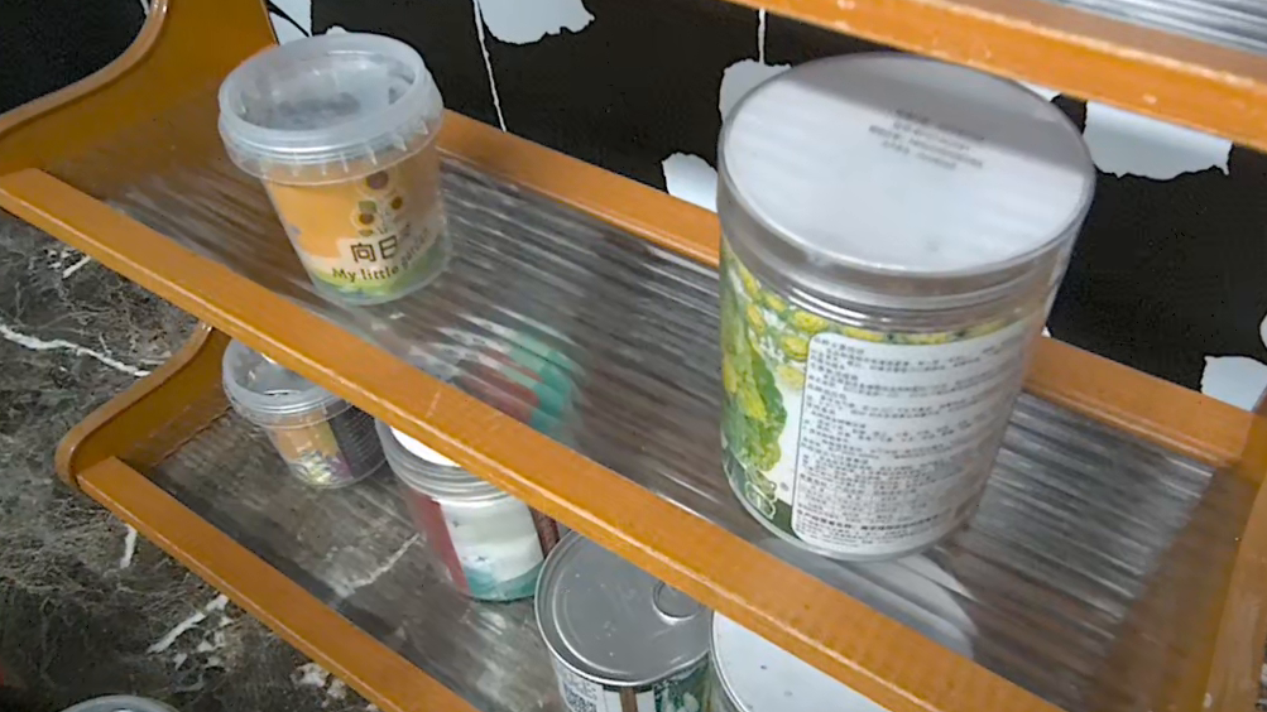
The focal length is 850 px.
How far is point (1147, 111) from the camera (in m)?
0.138
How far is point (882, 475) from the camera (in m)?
0.213
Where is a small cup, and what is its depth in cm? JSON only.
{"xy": [322, 433], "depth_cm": 40.4}
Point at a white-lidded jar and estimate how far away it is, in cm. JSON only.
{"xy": [903, 191], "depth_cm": 18.4}
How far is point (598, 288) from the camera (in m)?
0.320
